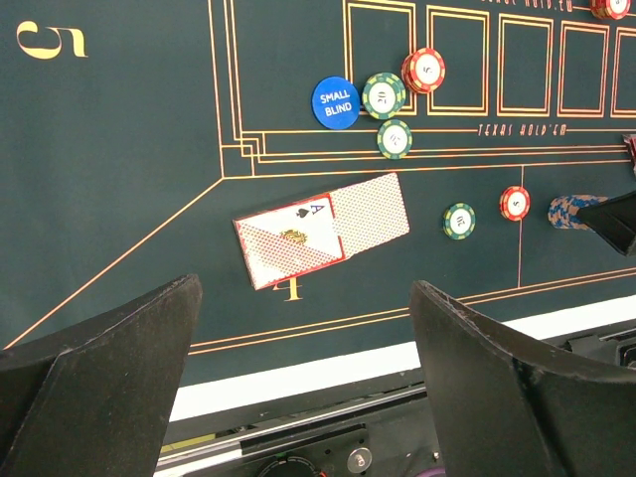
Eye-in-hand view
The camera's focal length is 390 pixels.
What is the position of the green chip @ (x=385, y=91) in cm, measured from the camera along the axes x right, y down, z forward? (6.6, -14.3, 37.0)
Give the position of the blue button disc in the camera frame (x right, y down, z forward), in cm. (1.7, -13.6, 36.7)
